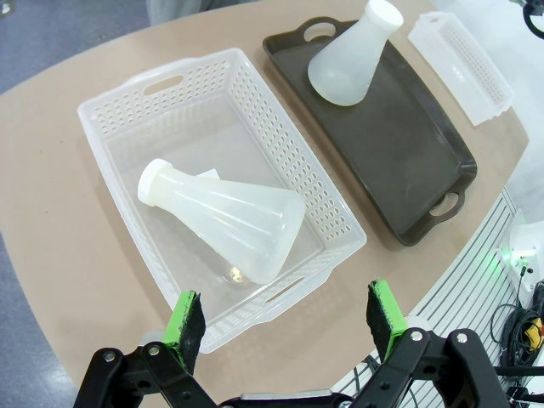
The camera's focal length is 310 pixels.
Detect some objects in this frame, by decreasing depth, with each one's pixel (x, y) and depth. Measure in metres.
white plastic basket: [466, 69]; 0.528 m
dark brown tray: [399, 143]; 0.485 m
white plastic flask: [342, 72]; 0.407 m
white plastic basket: [216, 110]; 0.403 m
white plastic flask: [253, 228]; 0.286 m

